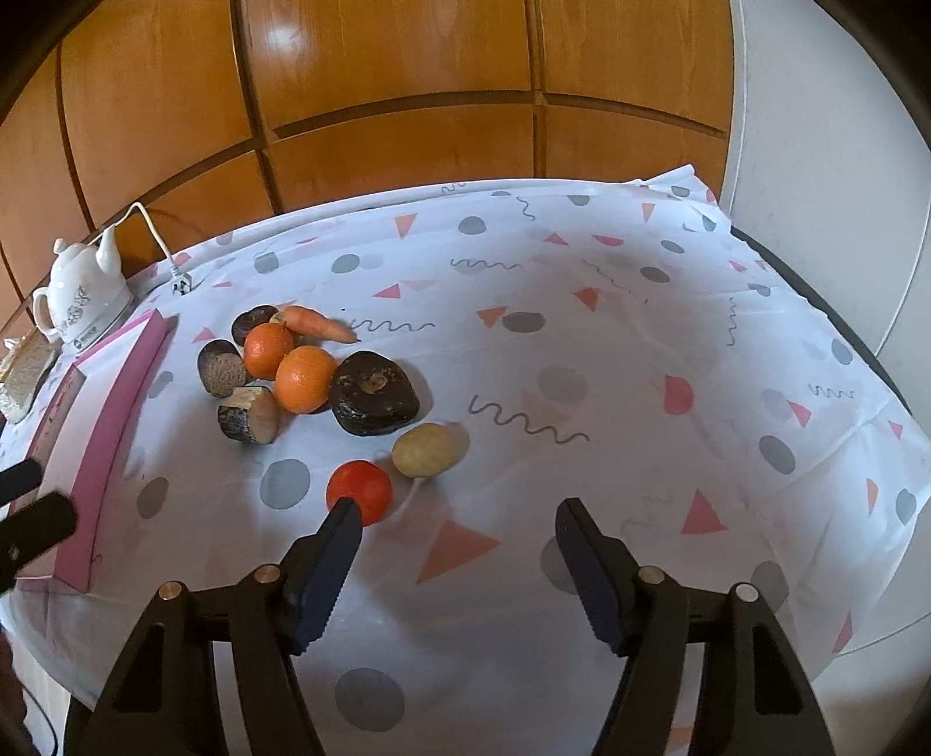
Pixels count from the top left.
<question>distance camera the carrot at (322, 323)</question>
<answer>About 0.237 m from the camera.</answer>
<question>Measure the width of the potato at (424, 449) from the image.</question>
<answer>Somewhere near 0.030 m.</answer>
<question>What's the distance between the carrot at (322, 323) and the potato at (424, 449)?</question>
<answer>About 0.137 m apart.</answer>
